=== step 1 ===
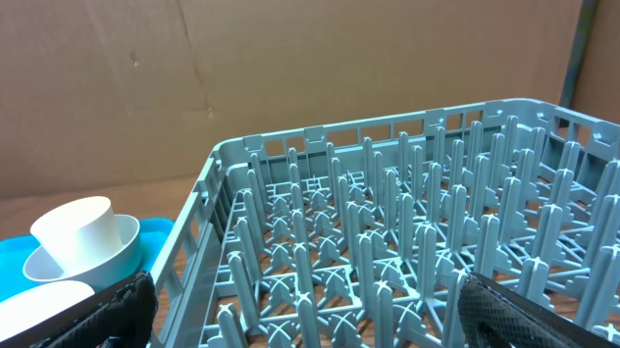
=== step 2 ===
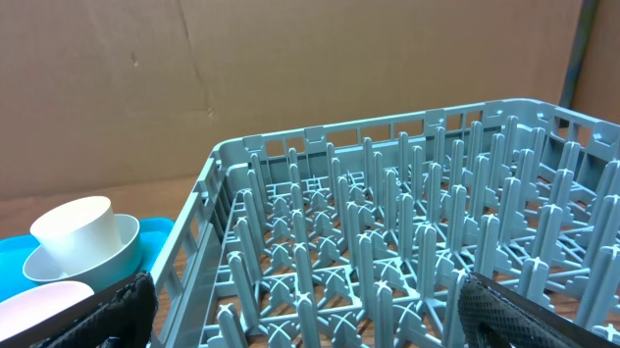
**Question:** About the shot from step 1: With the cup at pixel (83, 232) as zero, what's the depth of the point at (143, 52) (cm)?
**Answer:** 19.3 centimeters

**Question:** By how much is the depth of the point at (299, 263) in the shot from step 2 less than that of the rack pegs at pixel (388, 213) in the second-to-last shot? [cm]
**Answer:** 13.2 centimeters

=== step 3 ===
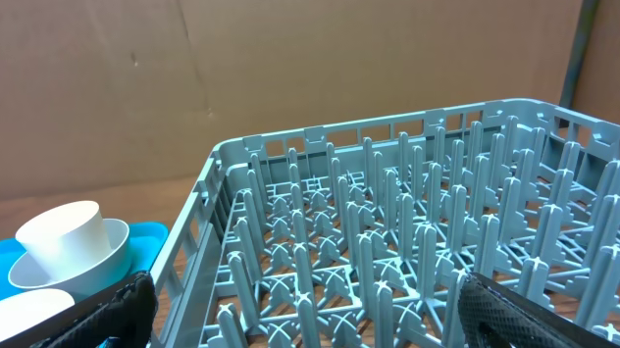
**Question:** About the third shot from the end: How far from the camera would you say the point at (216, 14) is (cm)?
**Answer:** 51.1 centimeters

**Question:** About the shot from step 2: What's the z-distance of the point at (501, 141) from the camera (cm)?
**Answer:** 44.7 centimeters

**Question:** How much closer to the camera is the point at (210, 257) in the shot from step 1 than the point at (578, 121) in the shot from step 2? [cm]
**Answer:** 5.9 centimeters

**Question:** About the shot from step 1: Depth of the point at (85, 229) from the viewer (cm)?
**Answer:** 33.9 centimeters

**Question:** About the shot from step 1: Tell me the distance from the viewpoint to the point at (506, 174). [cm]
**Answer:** 45.5 centimeters

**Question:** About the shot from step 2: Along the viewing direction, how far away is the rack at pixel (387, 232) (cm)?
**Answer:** 39.0 centimeters

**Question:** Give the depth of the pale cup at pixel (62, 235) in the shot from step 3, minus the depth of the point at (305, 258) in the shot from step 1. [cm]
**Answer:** 7.4 centimeters

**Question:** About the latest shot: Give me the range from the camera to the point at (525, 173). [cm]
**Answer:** 41.1 centimeters

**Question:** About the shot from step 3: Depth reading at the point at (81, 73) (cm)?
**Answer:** 54.2 centimeters

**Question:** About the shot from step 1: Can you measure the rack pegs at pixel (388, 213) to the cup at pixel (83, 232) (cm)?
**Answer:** 34.3 centimeters

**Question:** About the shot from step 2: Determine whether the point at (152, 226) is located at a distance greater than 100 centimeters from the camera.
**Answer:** no

